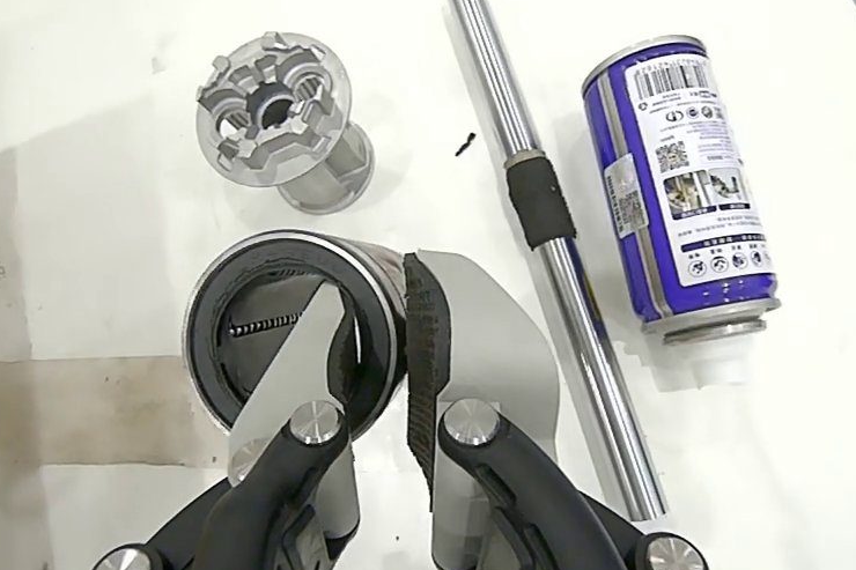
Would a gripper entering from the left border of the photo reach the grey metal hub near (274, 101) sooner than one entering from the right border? yes
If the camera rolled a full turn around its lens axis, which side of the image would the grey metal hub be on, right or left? left
